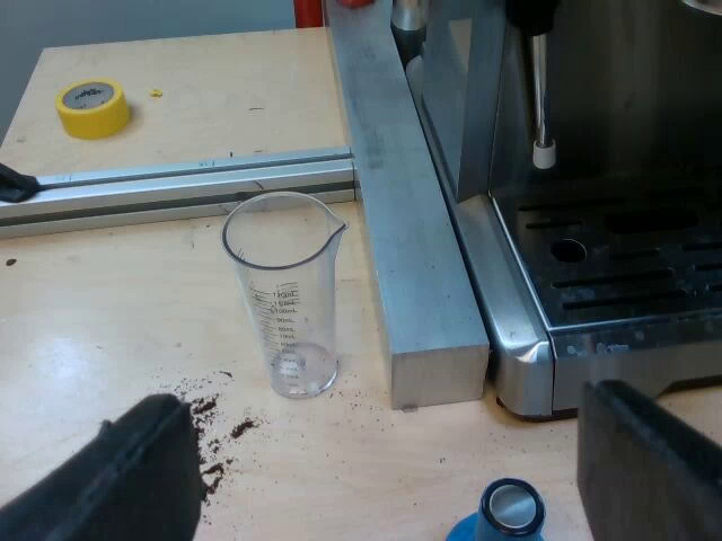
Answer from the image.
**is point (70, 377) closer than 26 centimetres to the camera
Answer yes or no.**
No

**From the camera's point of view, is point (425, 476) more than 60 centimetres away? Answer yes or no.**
No

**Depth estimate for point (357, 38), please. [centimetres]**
57.0 centimetres

